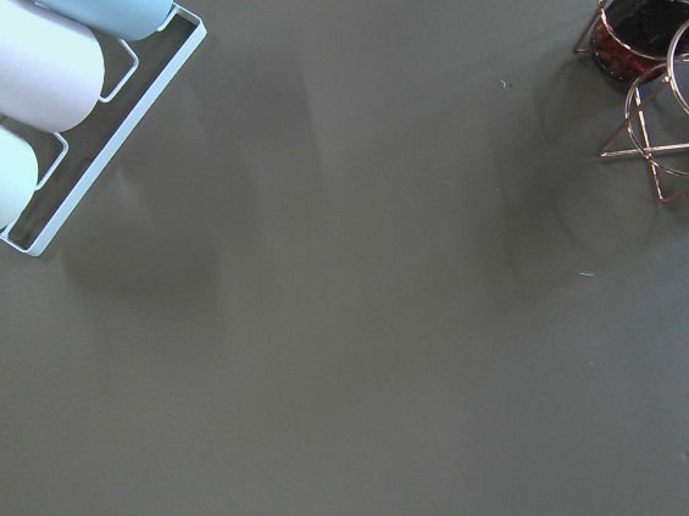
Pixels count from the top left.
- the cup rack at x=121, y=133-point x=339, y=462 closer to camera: point x=339, y=462
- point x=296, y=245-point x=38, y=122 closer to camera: point x=38, y=122
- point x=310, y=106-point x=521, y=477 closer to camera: point x=521, y=477
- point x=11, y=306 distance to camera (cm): 43
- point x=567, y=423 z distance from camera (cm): 39
